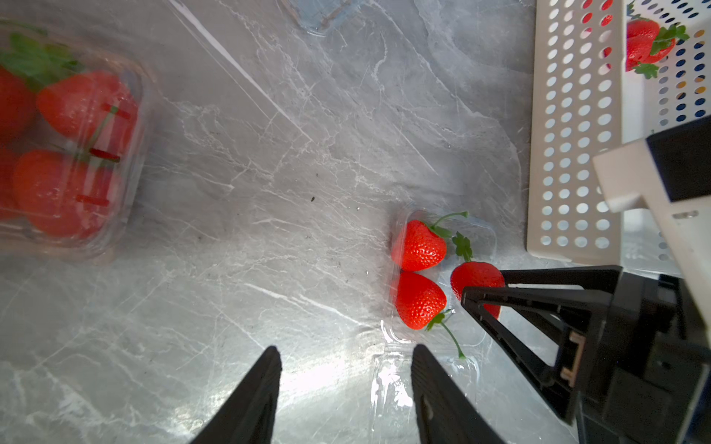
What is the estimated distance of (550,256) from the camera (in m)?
0.26

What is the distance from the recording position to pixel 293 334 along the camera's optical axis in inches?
7.52

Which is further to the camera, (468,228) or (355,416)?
(468,228)

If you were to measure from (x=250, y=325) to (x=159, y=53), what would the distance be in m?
0.19

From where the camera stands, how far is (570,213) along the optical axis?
0.24m

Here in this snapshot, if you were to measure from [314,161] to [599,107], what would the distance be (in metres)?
0.27

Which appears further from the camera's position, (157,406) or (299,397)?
(299,397)

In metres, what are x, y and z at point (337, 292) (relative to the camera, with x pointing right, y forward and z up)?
(-0.010, 0.204, -0.057)

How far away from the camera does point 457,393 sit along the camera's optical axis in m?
0.07

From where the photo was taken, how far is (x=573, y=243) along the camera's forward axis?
0.23 m

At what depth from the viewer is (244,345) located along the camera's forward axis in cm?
17.9

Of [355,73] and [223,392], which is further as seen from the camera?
[355,73]

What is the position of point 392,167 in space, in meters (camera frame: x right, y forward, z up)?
(0.039, 0.225, 0.044)

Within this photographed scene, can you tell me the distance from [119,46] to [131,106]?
0.210 ft

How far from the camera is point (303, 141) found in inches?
7.82

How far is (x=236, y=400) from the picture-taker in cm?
6.5

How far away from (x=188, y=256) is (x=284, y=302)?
7.2cm
